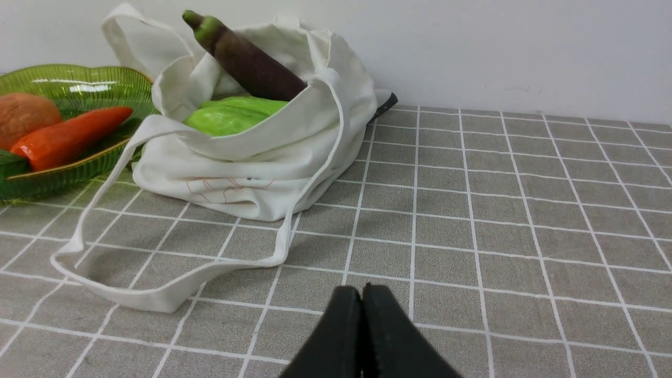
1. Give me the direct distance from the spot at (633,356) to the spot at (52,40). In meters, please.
0.660
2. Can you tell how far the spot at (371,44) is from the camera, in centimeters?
53.2
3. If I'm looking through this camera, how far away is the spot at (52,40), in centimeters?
57.1
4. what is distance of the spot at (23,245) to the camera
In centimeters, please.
34.2
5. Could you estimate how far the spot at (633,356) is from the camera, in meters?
0.084
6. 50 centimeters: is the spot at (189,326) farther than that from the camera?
No
